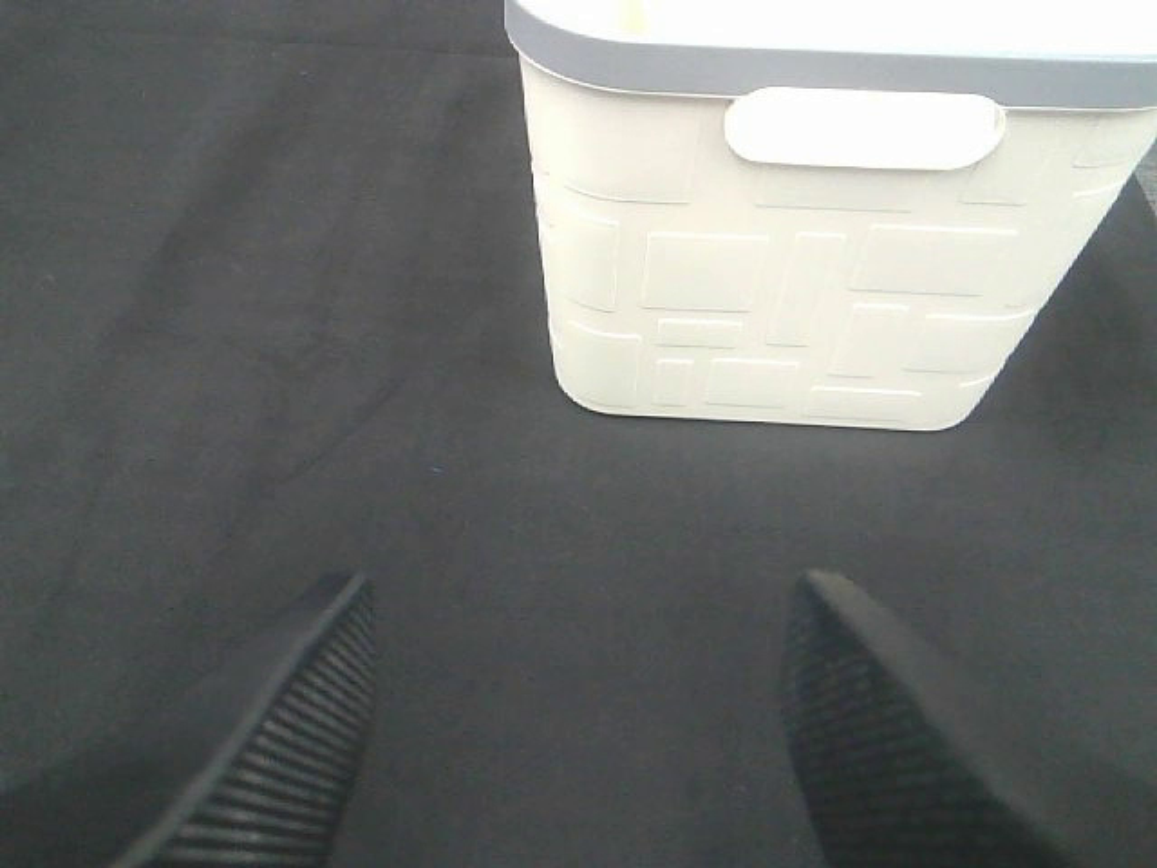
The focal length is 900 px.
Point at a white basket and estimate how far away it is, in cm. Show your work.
Position in the image: (814, 272)
Edge pixels: (537, 216), (1105, 216)
Span in pixels = 1105 − 537 = 568 px
Actual span ≈ 21.7 cm
Depth = focal length × actual span / span in pixels = 900 × 21.7 / 568 = 34.4 cm
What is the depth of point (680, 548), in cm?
40.4
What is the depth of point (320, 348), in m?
0.473
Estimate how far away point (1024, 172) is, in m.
0.323
